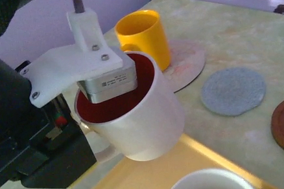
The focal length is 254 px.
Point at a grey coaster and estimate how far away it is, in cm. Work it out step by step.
Location: (232, 90)
Opposite edges: (201, 91), (265, 91)
Size in pixels = 265 - 201 = 64 px
Actual size ~ 10.3 cm
Depth = focal length * actual size / size in pixels = 254 * 10.3 / 64 = 40.9 cm
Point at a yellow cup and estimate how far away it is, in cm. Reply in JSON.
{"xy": [140, 34], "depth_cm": 40.9}
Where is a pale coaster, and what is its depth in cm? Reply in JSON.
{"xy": [187, 66], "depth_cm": 48.4}
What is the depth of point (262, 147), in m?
0.34
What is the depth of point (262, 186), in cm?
29.6
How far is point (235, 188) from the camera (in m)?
0.22
